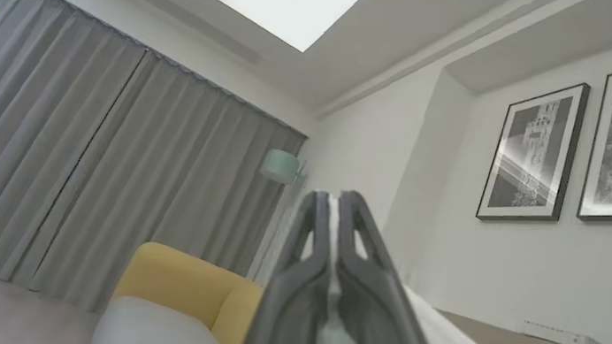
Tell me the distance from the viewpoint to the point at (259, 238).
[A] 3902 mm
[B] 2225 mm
[A] 3902 mm
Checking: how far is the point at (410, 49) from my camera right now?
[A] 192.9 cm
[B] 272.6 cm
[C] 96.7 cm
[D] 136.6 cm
[B] 272.6 cm
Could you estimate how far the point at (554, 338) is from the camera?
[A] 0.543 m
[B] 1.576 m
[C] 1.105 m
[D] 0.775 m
[C] 1.105 m
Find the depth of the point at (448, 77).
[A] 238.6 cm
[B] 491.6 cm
[A] 238.6 cm
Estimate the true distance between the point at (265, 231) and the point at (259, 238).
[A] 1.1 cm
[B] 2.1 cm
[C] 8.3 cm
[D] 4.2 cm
[C] 8.3 cm
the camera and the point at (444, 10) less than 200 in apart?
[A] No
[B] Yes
[B] Yes
